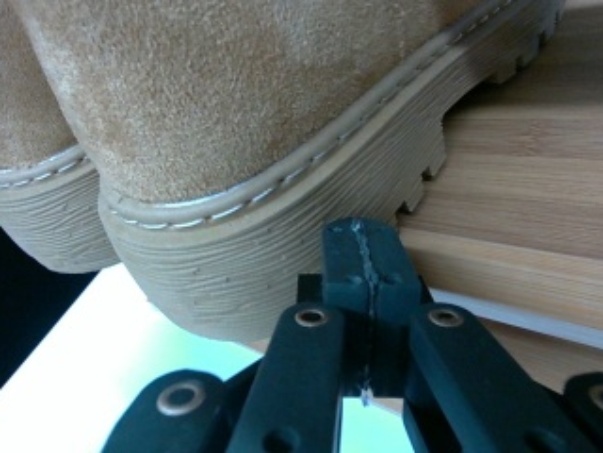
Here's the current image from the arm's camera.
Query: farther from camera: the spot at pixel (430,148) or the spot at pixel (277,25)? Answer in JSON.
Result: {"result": "spot at pixel (430,148)"}
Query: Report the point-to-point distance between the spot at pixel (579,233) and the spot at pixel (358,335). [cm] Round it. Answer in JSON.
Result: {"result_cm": 8}
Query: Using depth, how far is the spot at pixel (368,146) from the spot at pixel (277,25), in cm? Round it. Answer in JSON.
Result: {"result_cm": 4}
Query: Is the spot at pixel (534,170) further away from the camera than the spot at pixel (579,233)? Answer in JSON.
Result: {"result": true}
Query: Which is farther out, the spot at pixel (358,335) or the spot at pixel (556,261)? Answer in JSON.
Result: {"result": "spot at pixel (556,261)"}
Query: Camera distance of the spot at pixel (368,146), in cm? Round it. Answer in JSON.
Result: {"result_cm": 10}
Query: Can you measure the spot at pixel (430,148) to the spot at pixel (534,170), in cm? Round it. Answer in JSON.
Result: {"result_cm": 4}
